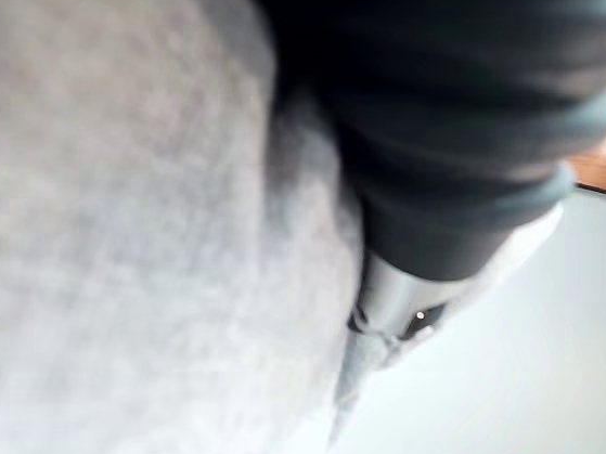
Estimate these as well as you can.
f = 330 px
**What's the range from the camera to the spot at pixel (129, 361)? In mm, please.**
Approximately 65 mm.

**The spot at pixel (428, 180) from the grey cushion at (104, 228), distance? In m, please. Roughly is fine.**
~0.06 m

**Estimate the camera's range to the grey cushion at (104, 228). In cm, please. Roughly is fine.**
The depth is 6 cm.

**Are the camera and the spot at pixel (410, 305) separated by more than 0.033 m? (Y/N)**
Y

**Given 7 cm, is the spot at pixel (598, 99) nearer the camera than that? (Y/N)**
Y

